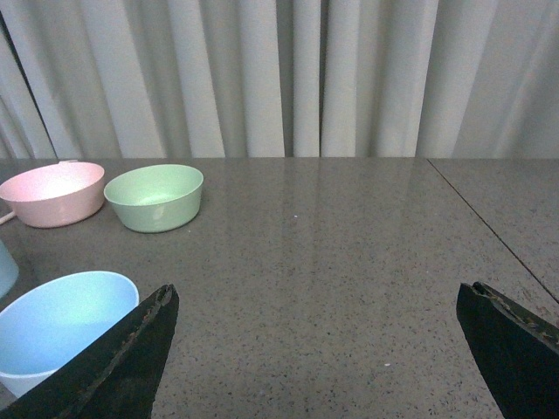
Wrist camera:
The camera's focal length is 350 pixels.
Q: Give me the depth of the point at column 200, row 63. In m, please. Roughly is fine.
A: 0.55
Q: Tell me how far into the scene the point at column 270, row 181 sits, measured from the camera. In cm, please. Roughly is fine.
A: 55
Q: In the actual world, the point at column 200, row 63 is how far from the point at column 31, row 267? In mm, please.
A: 378
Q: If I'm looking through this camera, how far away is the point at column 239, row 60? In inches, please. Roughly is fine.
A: 23
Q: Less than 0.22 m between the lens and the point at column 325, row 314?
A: no
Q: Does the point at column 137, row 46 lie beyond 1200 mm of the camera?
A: no
